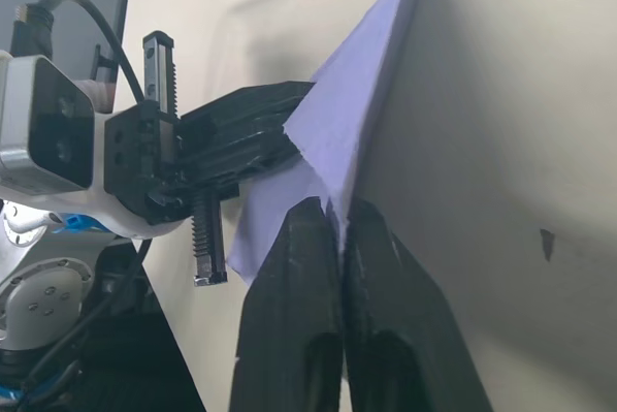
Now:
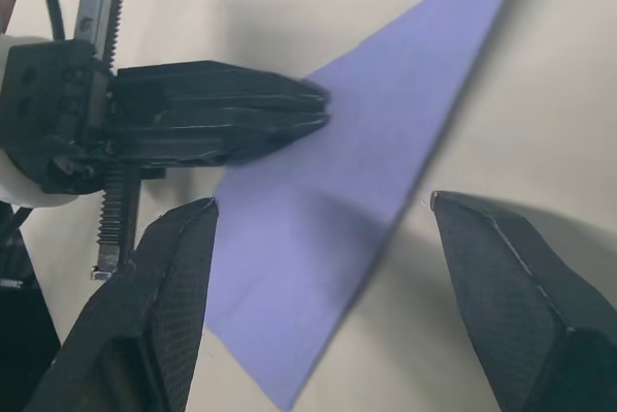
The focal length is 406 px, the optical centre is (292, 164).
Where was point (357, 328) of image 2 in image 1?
hidden
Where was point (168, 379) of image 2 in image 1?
on the gripper
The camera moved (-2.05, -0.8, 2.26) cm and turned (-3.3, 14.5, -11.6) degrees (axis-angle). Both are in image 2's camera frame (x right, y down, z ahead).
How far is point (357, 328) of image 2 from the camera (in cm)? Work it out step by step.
Same point in image 1: hidden, so can't triangulate
Depth ≈ 11.9 cm
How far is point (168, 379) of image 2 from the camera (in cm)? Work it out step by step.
Same point in image 1: it moves with the camera, so can't triangulate
Depth ≈ 6.5 cm
